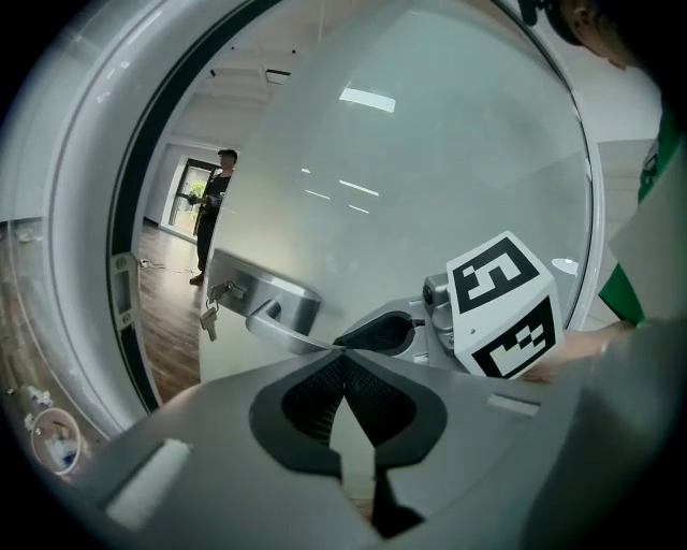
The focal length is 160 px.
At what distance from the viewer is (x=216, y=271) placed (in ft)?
0.587

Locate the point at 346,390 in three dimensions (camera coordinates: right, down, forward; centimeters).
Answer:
(0.2, 7.5, 8.8)

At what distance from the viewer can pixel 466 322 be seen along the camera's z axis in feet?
0.230

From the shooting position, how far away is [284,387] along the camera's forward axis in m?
0.065

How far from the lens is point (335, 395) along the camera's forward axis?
84 mm

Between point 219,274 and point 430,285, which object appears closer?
point 430,285

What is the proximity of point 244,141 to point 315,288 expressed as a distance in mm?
3795

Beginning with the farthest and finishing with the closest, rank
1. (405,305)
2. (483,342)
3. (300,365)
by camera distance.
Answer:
(405,305), (300,365), (483,342)

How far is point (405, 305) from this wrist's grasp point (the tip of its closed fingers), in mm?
70

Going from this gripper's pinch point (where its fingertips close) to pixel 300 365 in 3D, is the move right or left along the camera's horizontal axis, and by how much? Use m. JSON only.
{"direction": "left", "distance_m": 0.033}

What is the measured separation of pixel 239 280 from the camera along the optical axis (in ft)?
0.594

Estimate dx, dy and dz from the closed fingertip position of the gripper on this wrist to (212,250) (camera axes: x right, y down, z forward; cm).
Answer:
(-18.7, -8.1, 7.5)

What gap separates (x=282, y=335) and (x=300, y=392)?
9.3 cm

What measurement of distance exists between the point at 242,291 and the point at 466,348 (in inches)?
8.62

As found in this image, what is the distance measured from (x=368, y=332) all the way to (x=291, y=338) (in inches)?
3.12

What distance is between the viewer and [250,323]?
14.8cm

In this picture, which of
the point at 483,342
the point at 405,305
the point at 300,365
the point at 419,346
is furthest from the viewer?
the point at 405,305

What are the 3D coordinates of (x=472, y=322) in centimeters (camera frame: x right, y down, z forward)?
(6.5, 2.6, 6.6)

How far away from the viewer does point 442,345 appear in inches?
3.62

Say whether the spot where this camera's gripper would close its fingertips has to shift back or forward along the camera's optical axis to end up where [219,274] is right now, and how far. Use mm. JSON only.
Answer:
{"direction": "forward", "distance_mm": 69}

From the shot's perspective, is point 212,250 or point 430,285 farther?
point 212,250

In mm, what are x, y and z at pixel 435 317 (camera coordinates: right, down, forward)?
(68, 34, 108)

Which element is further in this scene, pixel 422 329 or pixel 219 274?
pixel 219 274

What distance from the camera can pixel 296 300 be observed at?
18.7cm

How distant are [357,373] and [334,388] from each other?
0.020 m

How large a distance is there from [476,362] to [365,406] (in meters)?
0.062

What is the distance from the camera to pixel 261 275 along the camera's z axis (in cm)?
18.4
